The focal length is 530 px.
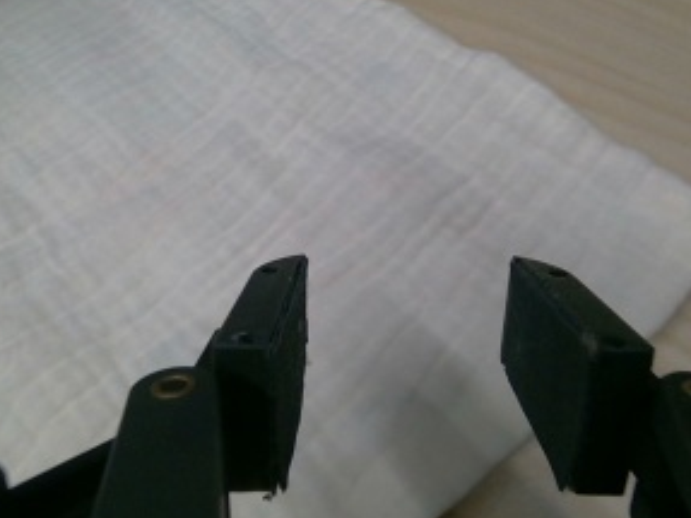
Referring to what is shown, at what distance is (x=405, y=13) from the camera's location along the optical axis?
20.2cm

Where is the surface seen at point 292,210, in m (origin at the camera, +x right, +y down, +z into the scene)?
(-0.016, -0.015, 0.163)

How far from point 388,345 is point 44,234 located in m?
0.115

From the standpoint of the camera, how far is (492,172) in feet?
0.534

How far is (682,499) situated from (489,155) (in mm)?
125

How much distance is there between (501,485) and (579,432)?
0.200 feet

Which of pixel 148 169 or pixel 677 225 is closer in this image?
pixel 677 225

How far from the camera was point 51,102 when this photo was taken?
0.197 m

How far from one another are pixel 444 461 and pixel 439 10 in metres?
0.164

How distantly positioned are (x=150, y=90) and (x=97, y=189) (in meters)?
0.045

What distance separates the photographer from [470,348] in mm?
137

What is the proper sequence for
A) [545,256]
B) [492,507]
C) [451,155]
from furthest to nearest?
[451,155] > [545,256] > [492,507]

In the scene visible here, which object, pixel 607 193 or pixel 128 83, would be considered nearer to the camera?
pixel 607 193

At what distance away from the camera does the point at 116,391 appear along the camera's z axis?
14.1cm

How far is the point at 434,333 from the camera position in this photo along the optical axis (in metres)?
0.140

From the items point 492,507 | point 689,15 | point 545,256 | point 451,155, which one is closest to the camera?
point 492,507

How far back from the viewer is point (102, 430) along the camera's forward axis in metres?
0.135

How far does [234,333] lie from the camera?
0.073 metres

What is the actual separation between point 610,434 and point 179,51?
0.647ft

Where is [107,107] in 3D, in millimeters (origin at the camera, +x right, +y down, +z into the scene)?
(-87, -56, 193)

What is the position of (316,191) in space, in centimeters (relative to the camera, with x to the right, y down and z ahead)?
(-0.9, -2.1, 16.6)

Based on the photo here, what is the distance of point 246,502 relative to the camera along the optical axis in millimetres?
125

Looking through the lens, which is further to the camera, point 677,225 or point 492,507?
point 677,225
